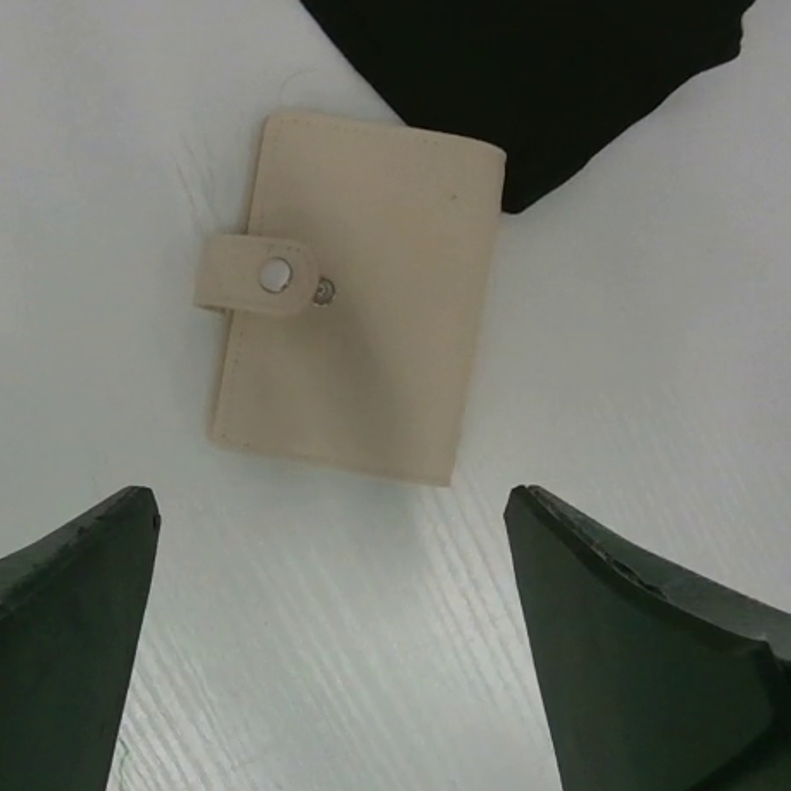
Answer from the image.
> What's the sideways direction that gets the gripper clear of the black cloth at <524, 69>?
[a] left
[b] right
[a]
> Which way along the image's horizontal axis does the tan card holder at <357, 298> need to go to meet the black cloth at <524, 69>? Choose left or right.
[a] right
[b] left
[a]
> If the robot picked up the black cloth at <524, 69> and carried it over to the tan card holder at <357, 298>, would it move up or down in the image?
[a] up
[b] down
[b]
